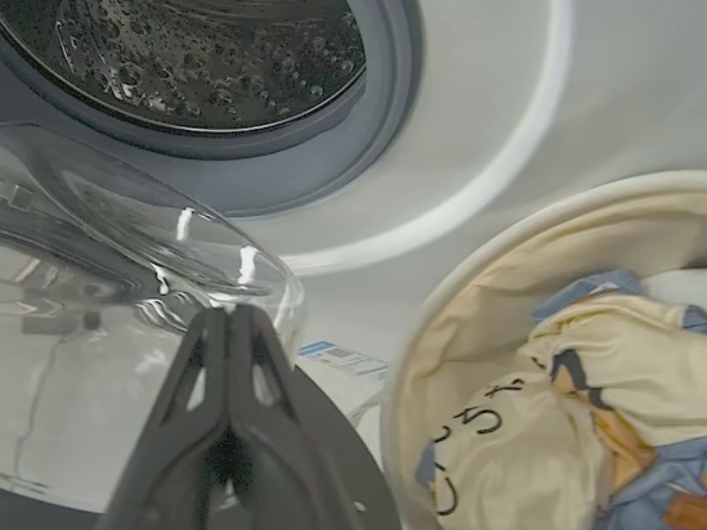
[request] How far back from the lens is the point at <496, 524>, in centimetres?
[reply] About 43.2 centimetres
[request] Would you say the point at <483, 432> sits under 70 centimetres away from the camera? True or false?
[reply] True
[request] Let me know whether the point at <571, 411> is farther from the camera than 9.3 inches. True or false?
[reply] True
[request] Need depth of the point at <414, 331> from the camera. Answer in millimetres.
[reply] About 521 millimetres
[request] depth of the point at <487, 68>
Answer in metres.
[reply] About 0.375 metres
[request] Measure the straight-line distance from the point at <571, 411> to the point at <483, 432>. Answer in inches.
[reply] About 2.3 inches
